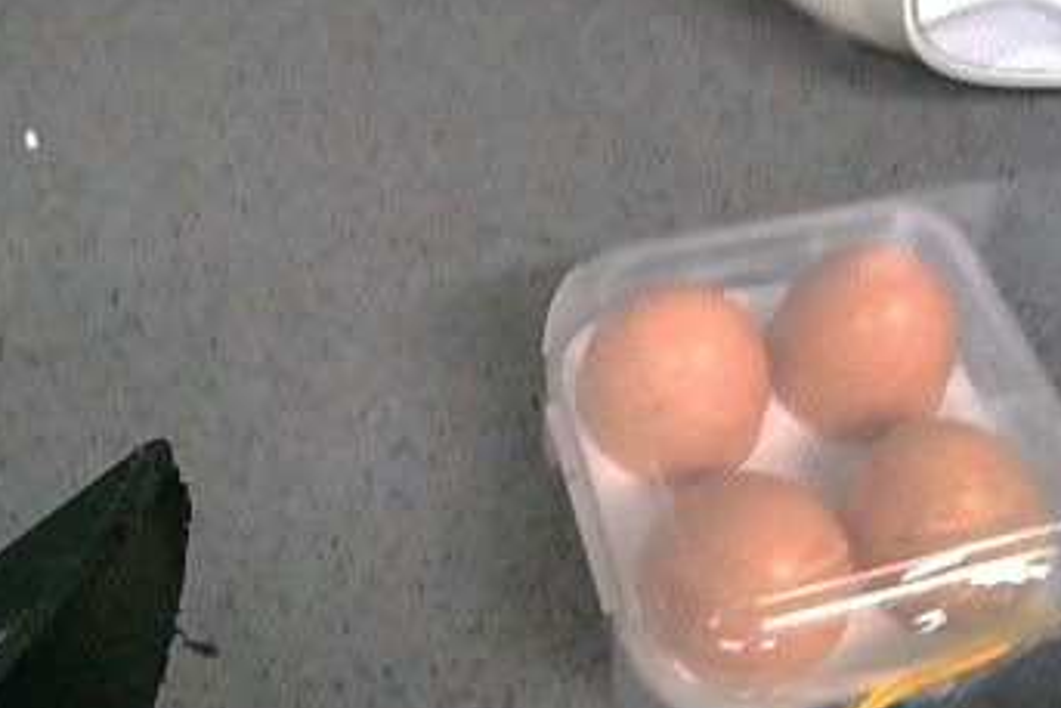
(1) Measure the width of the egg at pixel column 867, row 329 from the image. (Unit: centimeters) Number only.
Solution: 4.1
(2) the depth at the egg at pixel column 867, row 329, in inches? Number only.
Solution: 10.4
